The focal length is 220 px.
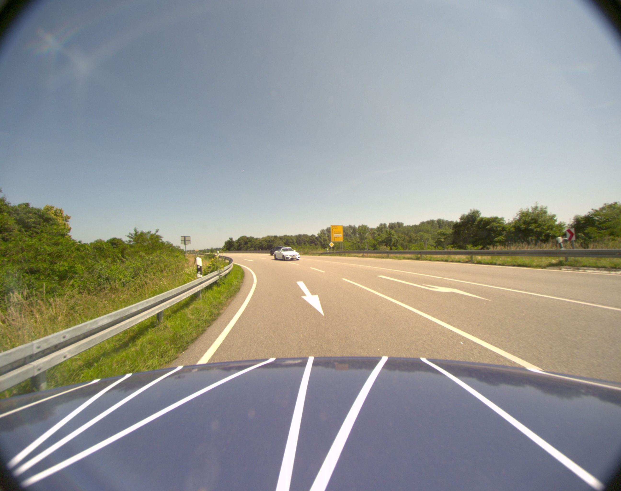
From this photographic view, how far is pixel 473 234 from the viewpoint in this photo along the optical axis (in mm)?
33572

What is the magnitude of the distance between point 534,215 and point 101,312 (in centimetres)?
3694

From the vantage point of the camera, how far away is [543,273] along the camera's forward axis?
358 inches

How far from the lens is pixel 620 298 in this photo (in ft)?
17.3

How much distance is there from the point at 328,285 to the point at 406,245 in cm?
3420

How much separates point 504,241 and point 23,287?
1419 inches

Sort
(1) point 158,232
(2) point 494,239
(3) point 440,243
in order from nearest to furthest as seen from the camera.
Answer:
(2) point 494,239 < (3) point 440,243 < (1) point 158,232

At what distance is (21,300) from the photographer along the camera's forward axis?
5219 millimetres

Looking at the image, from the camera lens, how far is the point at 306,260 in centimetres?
2415

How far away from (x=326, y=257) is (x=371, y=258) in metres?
7.52

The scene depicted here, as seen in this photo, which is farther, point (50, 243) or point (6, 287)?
point (50, 243)

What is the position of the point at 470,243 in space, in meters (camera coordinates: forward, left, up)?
(33.64, -24.54, 0.71)

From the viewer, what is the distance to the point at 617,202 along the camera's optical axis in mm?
21302

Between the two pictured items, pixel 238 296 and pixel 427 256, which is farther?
pixel 427 256

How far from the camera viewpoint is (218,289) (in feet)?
25.8

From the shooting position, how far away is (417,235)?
39.0m

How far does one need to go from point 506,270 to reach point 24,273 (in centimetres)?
1766

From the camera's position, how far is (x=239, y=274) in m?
12.8

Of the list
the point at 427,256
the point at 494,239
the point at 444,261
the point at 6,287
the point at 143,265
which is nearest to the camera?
the point at 6,287

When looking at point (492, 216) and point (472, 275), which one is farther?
point (492, 216)

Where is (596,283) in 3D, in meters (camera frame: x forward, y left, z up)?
(6.91, -9.04, -1.13)

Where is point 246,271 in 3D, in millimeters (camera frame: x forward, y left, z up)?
(15049, 4515, -1661)

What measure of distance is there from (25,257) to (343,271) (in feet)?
40.0
